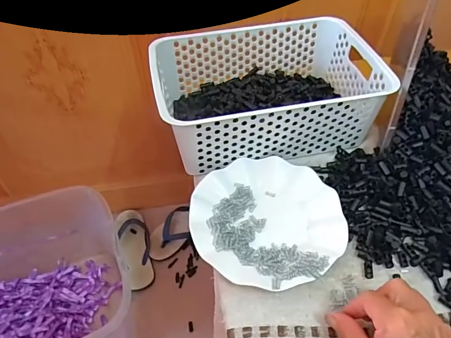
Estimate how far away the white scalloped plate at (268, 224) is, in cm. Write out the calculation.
Edges: (188, 226), (348, 226)
True size: about 19.8 cm
Size in the image = 348 - 188 = 160 px
Focal length: about 370 px
Depth = focal length * true size / size in the image = 370 * 19.8 / 160 = 45.8 cm
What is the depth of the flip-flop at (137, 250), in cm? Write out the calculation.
Edges: (127, 210), (146, 287)
True size: about 21.3 cm
Size in the image = sqrt((146 - 127)^2 + (287 - 210)^2) = 79 px
Depth = focal length * true size / size in the image = 370 * 21.3 / 79 = 99.8 cm
